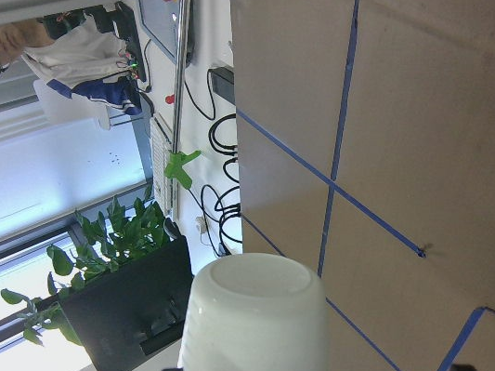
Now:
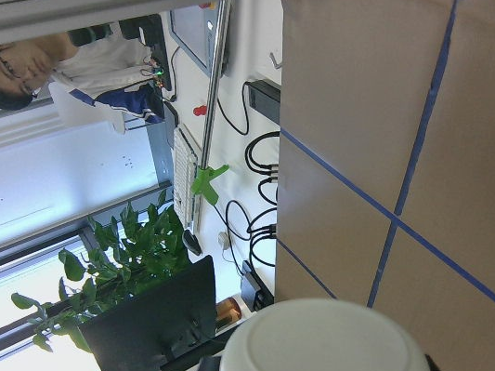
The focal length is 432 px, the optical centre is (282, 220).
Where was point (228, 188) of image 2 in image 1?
[202, 173]
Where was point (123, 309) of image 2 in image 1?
[103, 285]
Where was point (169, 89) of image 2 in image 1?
[144, 80]
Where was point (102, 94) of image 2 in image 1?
[80, 84]
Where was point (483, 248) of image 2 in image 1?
[398, 202]
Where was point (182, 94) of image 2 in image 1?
[155, 84]
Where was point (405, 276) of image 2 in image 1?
[344, 236]
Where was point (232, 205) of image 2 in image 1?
[206, 189]
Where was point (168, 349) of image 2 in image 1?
[148, 327]
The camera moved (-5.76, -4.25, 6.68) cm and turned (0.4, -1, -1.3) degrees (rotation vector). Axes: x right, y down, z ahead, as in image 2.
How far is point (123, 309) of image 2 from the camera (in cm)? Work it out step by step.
Match in image 1: (103, 285)
Lens distortion: small
With the camera's turn undone = (103, 285) rotated by (-0.4, 1, 1.3) degrees = (110, 284)
Parallax in y = 284 - 309 = -25 px
Pixels from centre = 284 - 220 = 64 px
Depth = (focal length * move down - pixels from centre * move ahead) / parallax = (432 * (-4.25) - 64 * 6.68) / (-25) = (-1836 - 427.52) / (-25) = -2263.52 / (-25) = 90.5 cm
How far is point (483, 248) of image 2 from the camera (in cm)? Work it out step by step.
Match in image 1: (398, 202)
Lens distortion: small
With the camera's turn undone = (398, 202) rotated by (-0.4, 1, 1.3) degrees = (406, 208)
Parallax in x = 406 - 483 = -77 px
Pixels from centre = 406 - 282 = 124 px
Depth = (focal length * move right - pixels from centre * move ahead) / parallax = (432 * (-5.76) - 124 * 6.68) / (-77) = (-2488.32 - 828.32) / (-77) = -3316.64 / (-77) = 43.1 cm
